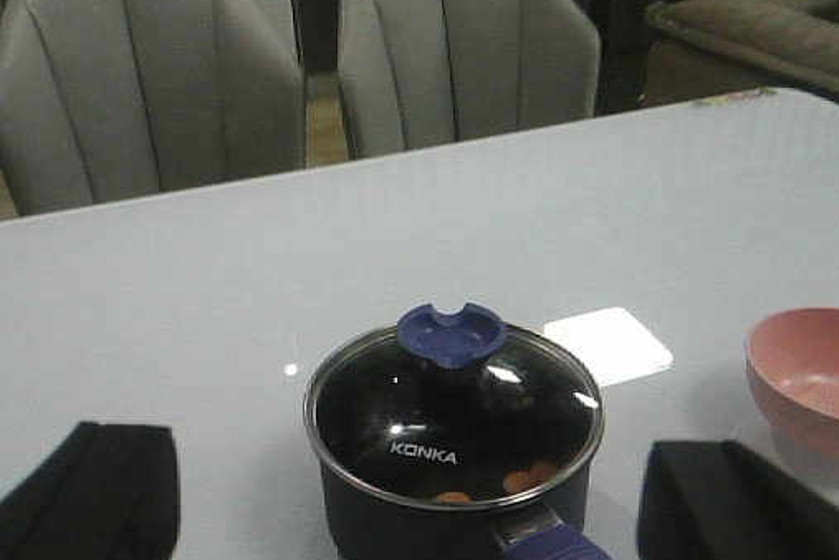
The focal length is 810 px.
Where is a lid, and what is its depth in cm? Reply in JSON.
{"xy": [460, 408], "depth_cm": 43.5}
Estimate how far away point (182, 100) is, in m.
1.272
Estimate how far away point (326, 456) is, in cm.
42.2
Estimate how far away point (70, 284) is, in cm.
75.6
